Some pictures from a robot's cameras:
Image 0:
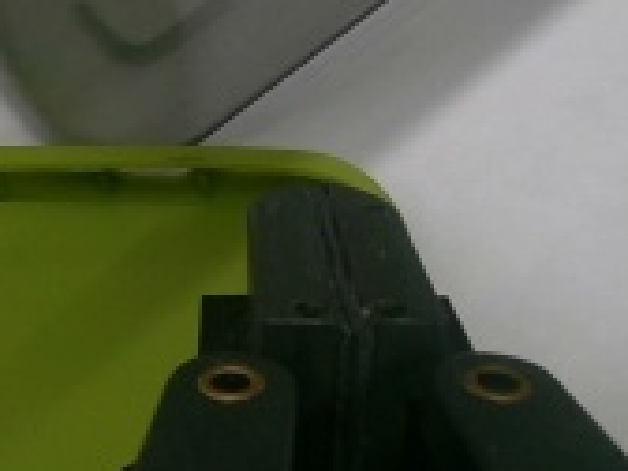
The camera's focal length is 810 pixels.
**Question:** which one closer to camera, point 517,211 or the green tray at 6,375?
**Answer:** Going with the green tray at 6,375.

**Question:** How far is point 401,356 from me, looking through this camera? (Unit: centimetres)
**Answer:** About 7.6 cm.

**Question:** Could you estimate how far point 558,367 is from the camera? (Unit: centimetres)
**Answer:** Approximately 11.7 cm.

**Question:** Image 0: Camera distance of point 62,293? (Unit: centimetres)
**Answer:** 10.7 cm.

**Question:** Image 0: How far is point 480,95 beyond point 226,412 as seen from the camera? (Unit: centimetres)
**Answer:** Roughly 6.8 cm.

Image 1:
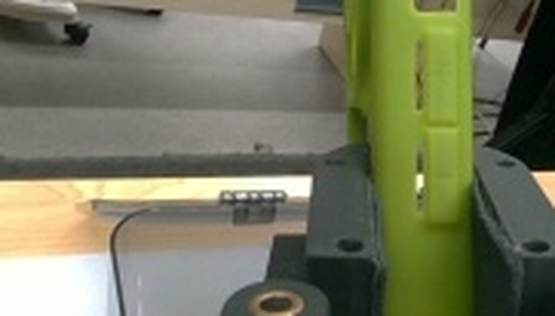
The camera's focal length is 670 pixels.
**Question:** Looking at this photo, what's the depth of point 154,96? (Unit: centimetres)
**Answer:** 177.6 cm or so.

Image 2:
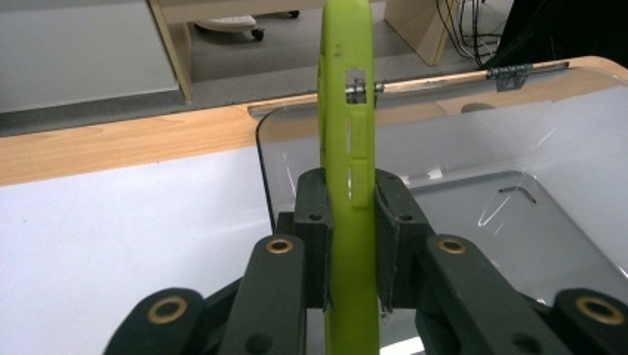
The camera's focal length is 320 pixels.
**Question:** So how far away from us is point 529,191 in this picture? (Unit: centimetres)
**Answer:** Estimated at 26.5 cm.

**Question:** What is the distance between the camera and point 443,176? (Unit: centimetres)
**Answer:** I'd say 27.6 cm.

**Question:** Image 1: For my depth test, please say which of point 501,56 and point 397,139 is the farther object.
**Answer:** Probably point 501,56.

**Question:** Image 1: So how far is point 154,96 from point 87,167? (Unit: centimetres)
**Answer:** The distance is about 35.3 cm.

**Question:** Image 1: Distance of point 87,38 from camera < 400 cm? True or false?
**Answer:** true

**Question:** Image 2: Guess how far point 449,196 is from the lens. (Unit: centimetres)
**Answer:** Maybe 26.2 cm.

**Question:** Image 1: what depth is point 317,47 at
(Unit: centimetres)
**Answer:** Somewhere near 224.3 cm.

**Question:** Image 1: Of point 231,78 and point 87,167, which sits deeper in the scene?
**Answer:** Point 231,78 is farther.

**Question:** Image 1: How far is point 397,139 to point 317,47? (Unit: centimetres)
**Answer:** Roughly 218.3 cm.

